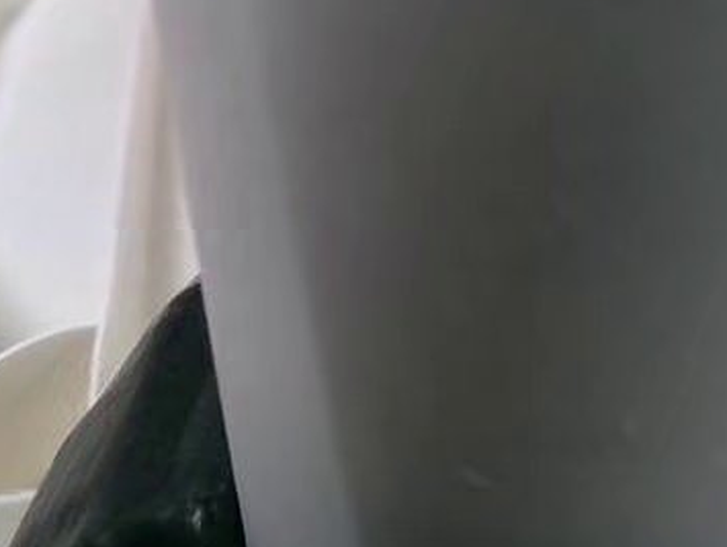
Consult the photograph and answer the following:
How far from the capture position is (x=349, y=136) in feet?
0.164

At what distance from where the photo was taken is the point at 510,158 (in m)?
0.048

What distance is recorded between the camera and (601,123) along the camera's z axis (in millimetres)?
47

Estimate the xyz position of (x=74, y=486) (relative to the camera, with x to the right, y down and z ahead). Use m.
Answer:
(-0.021, 0.015, 0.062)

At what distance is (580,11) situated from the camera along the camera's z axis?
43 mm

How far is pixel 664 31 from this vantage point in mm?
44

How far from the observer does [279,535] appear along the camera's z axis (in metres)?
0.062

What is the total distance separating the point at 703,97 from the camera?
0.154ft

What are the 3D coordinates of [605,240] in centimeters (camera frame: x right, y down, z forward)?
(1.5, -0.2, 5.1)

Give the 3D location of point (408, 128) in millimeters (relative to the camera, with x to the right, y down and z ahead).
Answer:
(3, -9, 48)

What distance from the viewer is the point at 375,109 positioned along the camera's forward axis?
0.048 meters

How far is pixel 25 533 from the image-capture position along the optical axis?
62 mm
